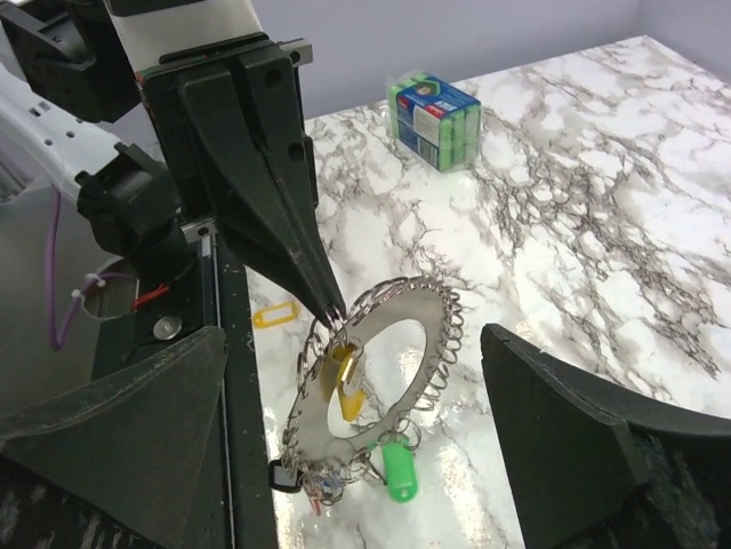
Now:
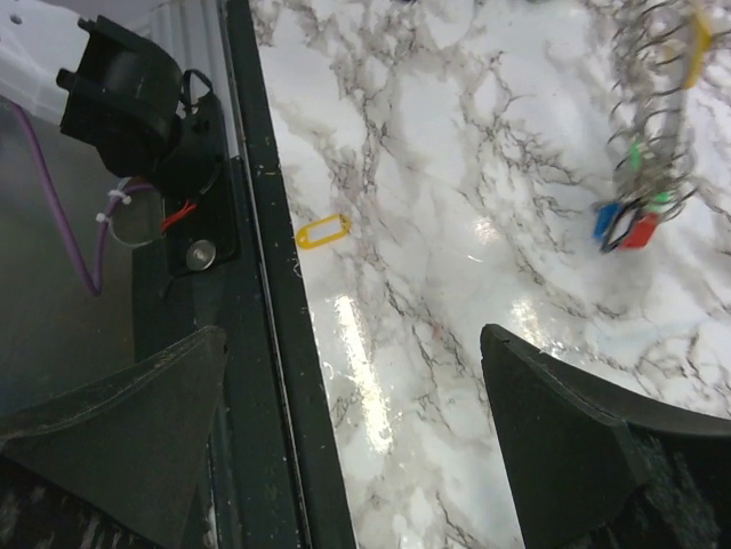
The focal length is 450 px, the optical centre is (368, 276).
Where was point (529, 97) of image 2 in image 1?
[438, 231]
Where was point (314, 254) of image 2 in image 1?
[267, 332]
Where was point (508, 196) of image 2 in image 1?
hidden
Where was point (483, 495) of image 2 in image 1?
[396, 525]
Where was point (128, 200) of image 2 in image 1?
[102, 284]
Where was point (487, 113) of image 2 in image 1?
[408, 239]
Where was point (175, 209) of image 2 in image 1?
[149, 290]
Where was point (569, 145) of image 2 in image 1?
[465, 264]
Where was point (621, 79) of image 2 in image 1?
[500, 224]
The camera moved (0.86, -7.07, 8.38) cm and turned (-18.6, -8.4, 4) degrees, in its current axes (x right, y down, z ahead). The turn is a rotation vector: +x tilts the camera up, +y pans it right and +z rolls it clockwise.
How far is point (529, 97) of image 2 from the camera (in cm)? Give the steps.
Match in image 1: (438, 231)
Lens distortion: small
Corrected for the turn = (438, 231) rotated by (18.6, 8.4, -4) degrees = (509, 60)
Shift in y = 60 - 97 = -37 px
Pixels from centre = 60 - 276 = -216 px
Depth = (focal length * move down - pixels from centre * move ahead) / shift = (450 * (-7.07) - (-216) * 8.38) / (-37) = (-3181.5 - (-1810.08)) / (-37) = -1371.42 / (-37) = 37.1 cm
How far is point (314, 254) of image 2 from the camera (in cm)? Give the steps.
Match in image 1: (267, 332)
Lens distortion: small
Corrected for the turn = (267, 332) rotated by (18.6, 8.4, -4) degrees = (333, 189)
Shift in y = 189 - 254 = -65 px
Pixels from centre = 189 - 276 = -87 px
Depth = (focal length * move down - pixels from centre * move ahead) / shift = (450 * (-7.07) - (-87) * 8.38) / (-65) = (-3181.5 - (-729.06)) / (-65) = -2452.44 / (-65) = 37.7 cm
